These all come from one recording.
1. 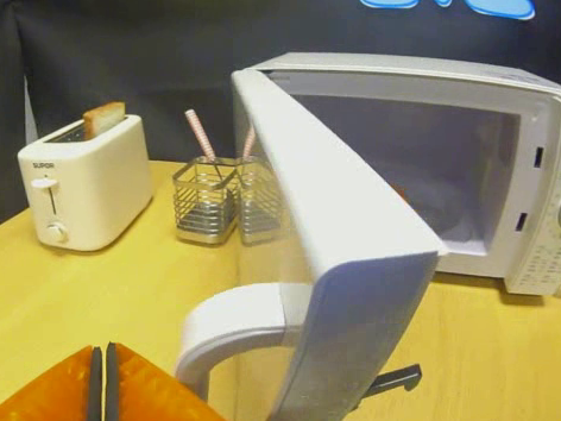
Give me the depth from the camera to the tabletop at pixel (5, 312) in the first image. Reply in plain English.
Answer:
Seen from the camera, the tabletop at pixel (5, 312) in the first image lies at a depth of 13.3 inches.
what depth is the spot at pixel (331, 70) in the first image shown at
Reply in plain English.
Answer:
The distance between the lens and the spot at pixel (331, 70) in the first image shown is 12.5 inches.
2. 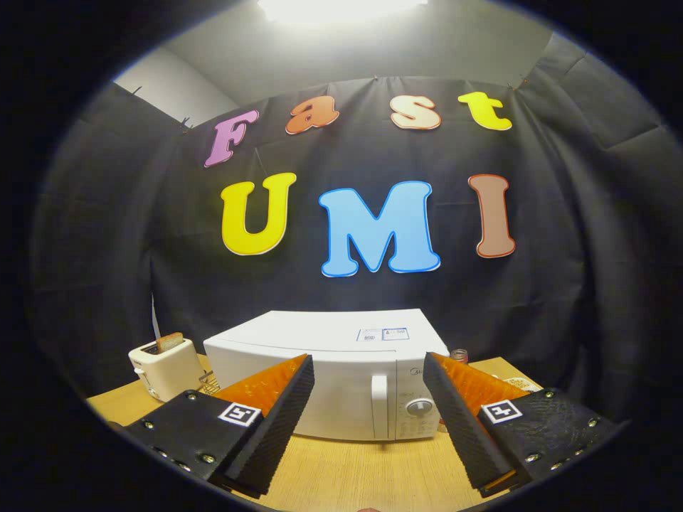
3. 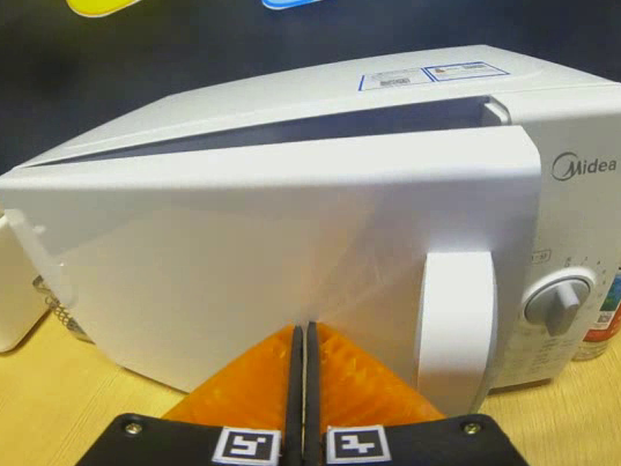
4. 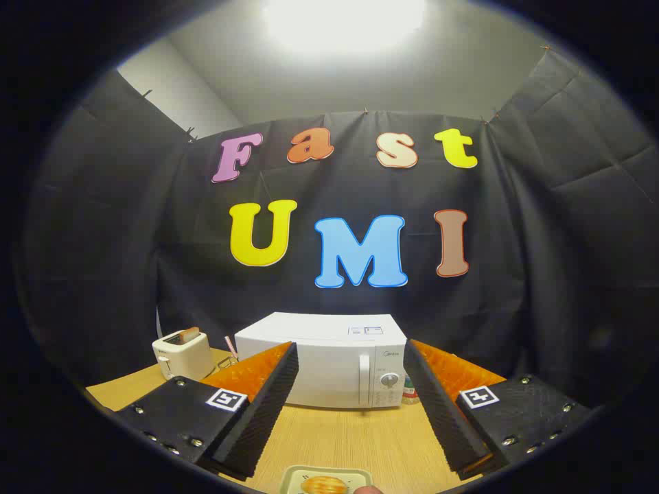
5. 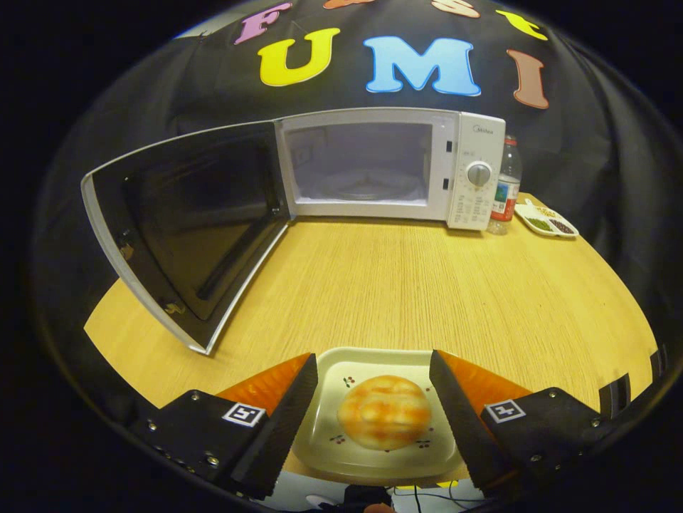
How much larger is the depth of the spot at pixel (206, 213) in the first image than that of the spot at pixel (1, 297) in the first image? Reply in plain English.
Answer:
The depth of the spot at pixel (206, 213) in the first image exceeds that of the spot at pixel (1, 297) in the first image by 5.3 inches.
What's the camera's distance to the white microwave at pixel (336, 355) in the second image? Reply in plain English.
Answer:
The depth of the white microwave at pixel (336, 355) in the second image is 10.7 inches.
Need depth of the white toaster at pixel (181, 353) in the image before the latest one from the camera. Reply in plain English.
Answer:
The depth at the white toaster at pixel (181, 353) in the image before the latest one is 17.4 inches.
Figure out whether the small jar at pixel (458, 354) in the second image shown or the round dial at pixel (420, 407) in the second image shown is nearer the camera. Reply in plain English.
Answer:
Between the round dial at pixel (420, 407) in the second image shown and the small jar at pixel (458, 354) in the second image shown, the one closer to the camera is the round dial.
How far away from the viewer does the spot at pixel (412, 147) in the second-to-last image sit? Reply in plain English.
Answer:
The spot at pixel (412, 147) in the second-to-last image is at a depth of 33.7 inches.
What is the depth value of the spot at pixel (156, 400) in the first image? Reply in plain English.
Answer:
Along the camera's viewing axis, the spot at pixel (156, 400) in the first image is 3.9 inches out.
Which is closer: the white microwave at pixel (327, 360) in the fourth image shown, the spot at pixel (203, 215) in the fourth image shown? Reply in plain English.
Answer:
The white microwave at pixel (327, 360) in the fourth image shown and the spot at pixel (203, 215) in the fourth image shown differ in depth, and the closer of them is the white microwave at pixel (327, 360) in the fourth image shown.
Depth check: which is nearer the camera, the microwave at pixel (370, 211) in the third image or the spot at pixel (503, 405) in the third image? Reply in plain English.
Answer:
Checking the microwave at pixel (370, 211) in the third image against the spot at pixel (503, 405) in the third image, the one with less depth is the microwave at pixel (370, 211) in the third image.
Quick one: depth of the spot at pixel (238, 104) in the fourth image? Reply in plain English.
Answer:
The distance between the lens and the spot at pixel (238, 104) in the fourth image is 71.3 inches.
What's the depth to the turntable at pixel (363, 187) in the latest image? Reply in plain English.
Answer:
The picture puts the turntable at pixel (363, 187) in the latest image at a depth of 16.1 inches.
